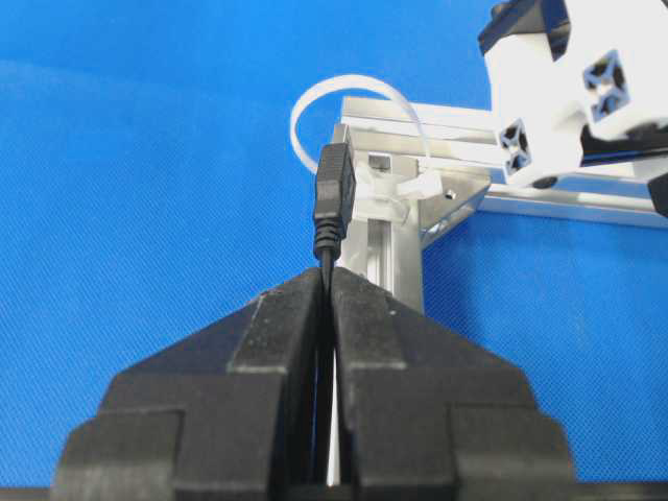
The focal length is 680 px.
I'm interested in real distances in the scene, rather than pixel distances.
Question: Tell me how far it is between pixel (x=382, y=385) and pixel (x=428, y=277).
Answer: They're about 7.1 inches apart.

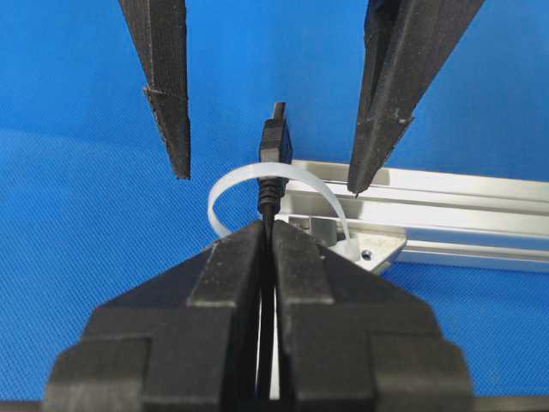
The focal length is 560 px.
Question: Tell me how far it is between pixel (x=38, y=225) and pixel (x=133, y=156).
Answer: They're about 2.1 inches apart.

